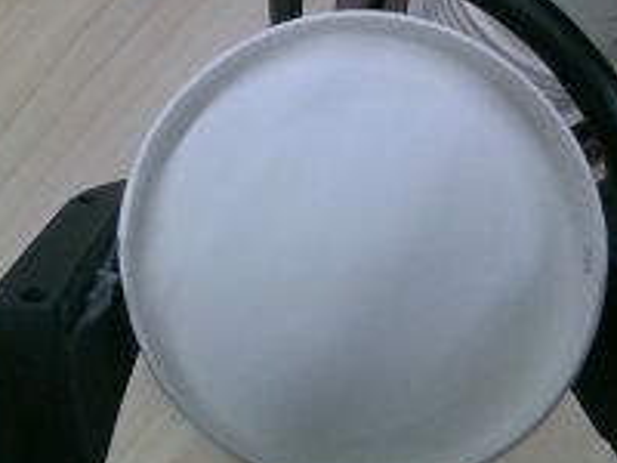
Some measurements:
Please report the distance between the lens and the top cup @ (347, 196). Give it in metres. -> 0.075 m.
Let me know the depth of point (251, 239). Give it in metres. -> 0.076 m.
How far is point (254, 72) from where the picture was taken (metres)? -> 0.076 m.
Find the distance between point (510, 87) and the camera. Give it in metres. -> 0.075 m.
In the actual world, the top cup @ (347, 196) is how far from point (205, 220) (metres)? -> 0.016 m.
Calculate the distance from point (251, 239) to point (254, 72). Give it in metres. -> 0.019 m.
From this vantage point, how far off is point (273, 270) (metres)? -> 0.075 m.
